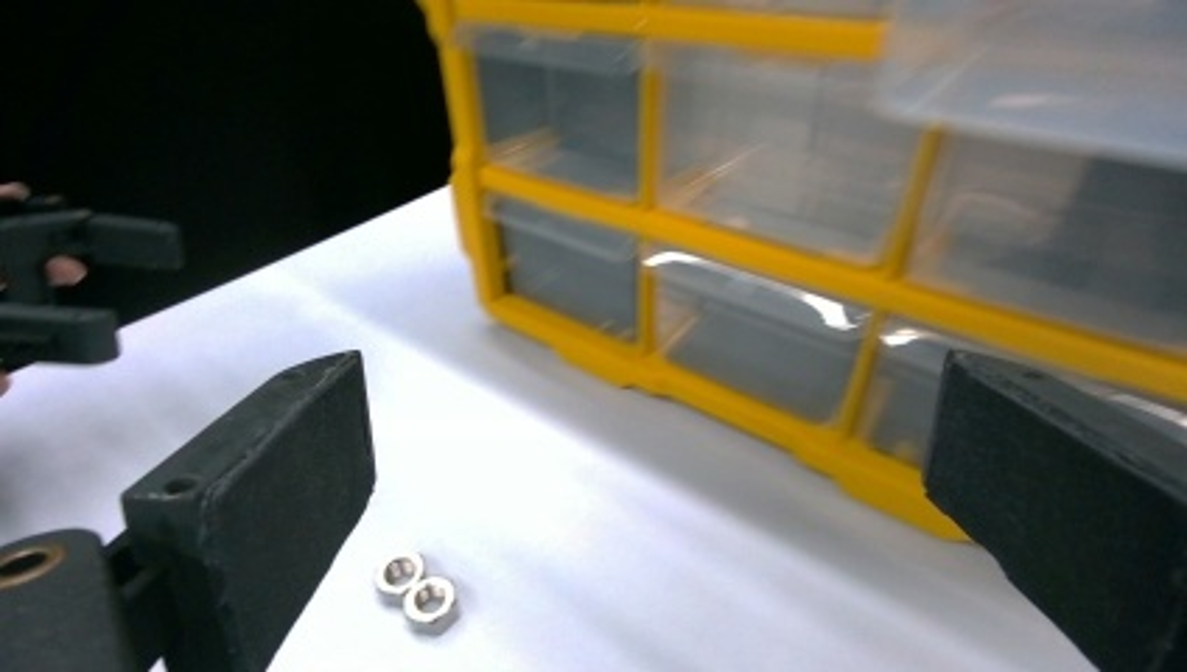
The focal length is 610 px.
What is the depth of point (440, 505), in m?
0.32
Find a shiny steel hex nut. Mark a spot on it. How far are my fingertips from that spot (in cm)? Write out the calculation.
Where the fingertips would meet: at (640, 371), depth ≈ 11.2 cm
Shiny steel hex nut: at (429, 597), depth ≈ 27.5 cm
Ahead = object depth - fingertip depth = 27.5 - 11.2 = 16.3 cm
Right of the fingertips ≈ -8.3 cm
Down from the fingertips ≈ 11.2 cm
Total distance = √(ahead² + right² + down²) = √(16.3² + (-8.3)² + 11.2²) = 21.4 cm
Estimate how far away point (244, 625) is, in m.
0.06
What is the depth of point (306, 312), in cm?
46.6
